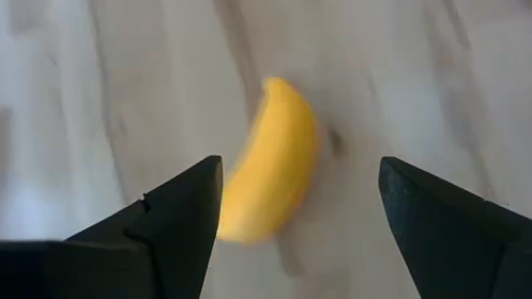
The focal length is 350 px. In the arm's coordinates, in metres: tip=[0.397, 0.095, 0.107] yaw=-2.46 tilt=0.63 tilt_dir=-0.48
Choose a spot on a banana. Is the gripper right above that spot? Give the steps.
Banana: at (269, 185)
Spot straight below the gripper: (336, 178)
Gap right in the picture ≈ -0.029 m
Gap up in the picture ≈ -0.004 m
Picture right, in the arm's axes = (cos(yaw), sin(yaw)) = (cos(-2.46), sin(-2.46)) = (-0.777, -0.630)
Picture up, in the arm's axes = (-sin(yaw), cos(yaw)) = (0.630, -0.777)
Move = gap right · picture right + gap up · picture up = -0.029 · (-0.777, -0.630) + (-0.004) · (0.630, -0.777) = (0.020, 0.021) m
Goal = tip + move = (0.397, 0.095) + (0.020, 0.021) = (0.417, 0.116) m
Length of the move = √(0.020² + 0.021²) = 0.029 m
Lined up (within 0.02 m)? 0.029 ≥ 0.02, so no
